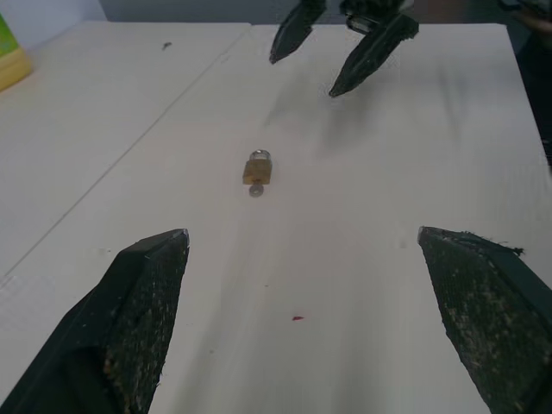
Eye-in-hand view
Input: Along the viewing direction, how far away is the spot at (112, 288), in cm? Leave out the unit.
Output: 6.5
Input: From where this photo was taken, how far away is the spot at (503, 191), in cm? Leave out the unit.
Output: 26.0
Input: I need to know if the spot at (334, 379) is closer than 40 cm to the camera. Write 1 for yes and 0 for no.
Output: 1
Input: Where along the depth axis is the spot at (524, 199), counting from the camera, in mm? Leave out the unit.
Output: 252
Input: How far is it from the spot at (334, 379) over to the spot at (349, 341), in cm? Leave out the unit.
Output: 2.2
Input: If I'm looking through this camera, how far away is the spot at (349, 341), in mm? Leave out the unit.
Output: 188
